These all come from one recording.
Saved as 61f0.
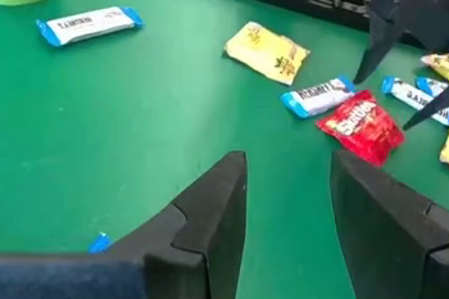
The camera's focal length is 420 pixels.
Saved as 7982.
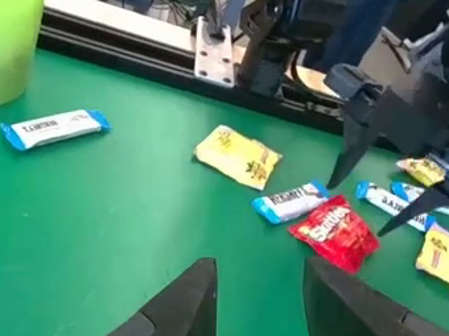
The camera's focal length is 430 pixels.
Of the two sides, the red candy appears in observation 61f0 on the right.
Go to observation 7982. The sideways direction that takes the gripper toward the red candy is right.
